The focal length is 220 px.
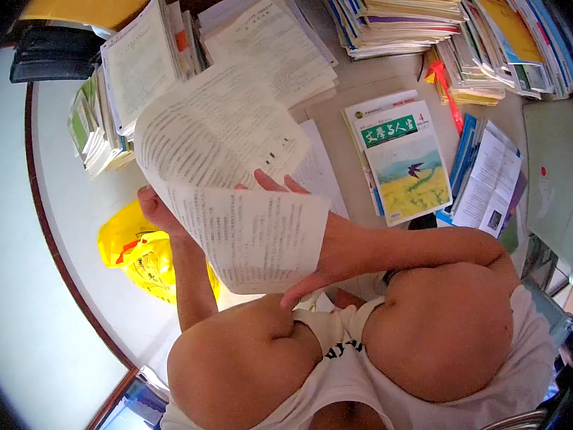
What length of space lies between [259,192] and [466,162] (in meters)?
0.58

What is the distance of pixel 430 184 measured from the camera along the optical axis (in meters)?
0.44

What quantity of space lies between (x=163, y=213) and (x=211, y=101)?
0.611 ft

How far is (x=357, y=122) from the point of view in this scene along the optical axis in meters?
0.43

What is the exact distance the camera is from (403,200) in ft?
1.52

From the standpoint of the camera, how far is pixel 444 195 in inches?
17.12

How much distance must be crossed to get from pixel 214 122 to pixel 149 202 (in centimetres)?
15.5

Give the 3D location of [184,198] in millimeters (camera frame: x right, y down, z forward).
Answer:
(-99, -16, 199)

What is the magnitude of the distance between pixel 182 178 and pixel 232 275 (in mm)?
137

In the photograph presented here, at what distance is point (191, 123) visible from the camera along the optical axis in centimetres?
24.4

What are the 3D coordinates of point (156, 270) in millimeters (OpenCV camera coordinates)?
(-411, 173, 590)

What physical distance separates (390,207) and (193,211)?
0.43 m

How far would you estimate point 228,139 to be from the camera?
32.9 centimetres

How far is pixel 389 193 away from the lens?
18.37 inches

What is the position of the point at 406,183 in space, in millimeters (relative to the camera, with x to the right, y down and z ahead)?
(278, -72, 452)

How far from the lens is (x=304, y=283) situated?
0.26m

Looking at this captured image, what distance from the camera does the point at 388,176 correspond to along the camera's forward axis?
1.488 feet

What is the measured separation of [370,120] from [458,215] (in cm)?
35.8
